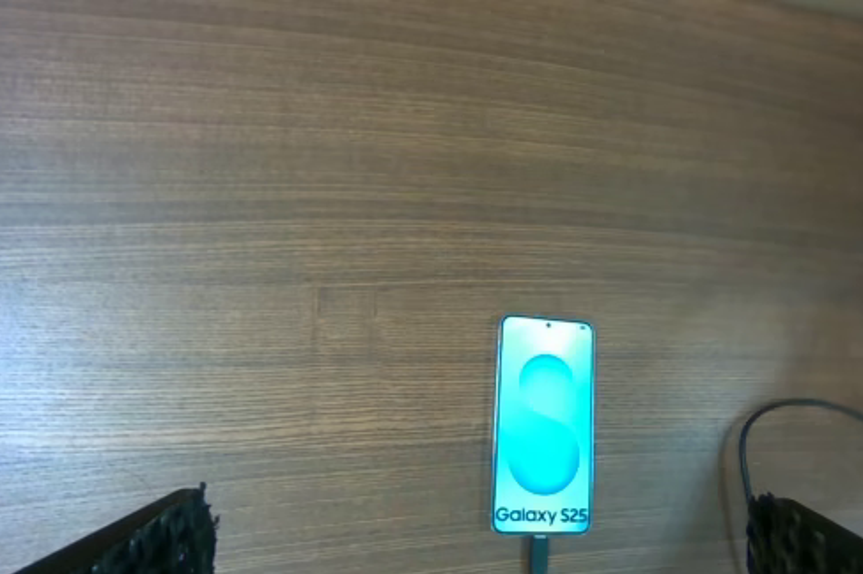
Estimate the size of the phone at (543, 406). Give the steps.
Physical size ≈ 14.4 cm
Edges: (542, 534), (545, 320)
Size in pixels = √((545 − 542)² + (534 − 320)²) = 214 px
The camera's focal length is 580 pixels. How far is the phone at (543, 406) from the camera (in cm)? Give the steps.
Distance = focal length × physical size ÷ size in pixels = 580 × 14.4 ÷ 214 = 39.0 cm
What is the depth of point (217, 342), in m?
0.355
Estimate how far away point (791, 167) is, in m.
0.506
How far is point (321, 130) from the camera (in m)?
0.398
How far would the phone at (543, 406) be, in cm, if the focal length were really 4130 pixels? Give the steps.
Distance = focal length × physical size ÷ size in pixels = 4130 × 14.4 ÷ 214 = 277.9 cm
